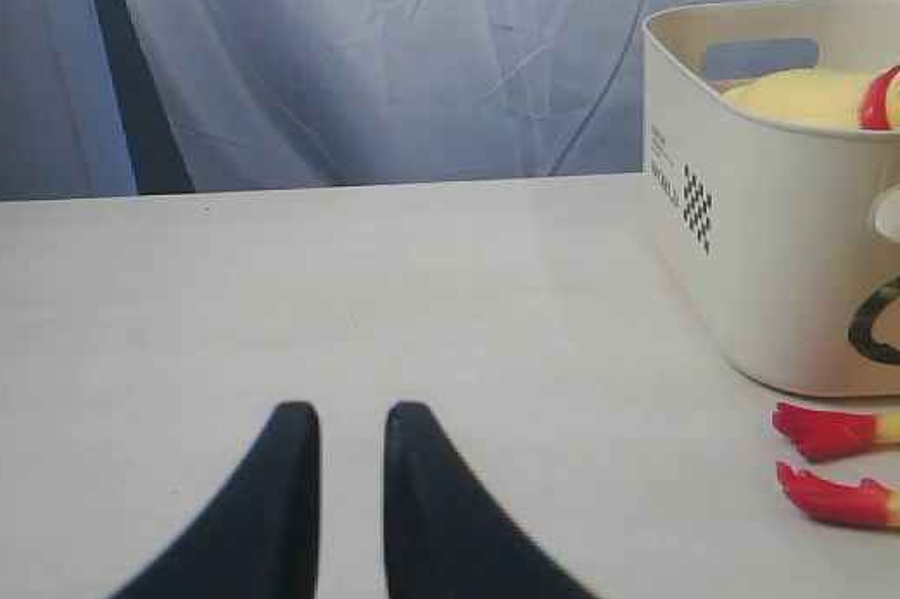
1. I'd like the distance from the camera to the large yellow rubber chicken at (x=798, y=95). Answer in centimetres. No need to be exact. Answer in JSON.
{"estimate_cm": 42}
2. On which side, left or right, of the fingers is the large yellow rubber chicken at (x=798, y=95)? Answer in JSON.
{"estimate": "right"}
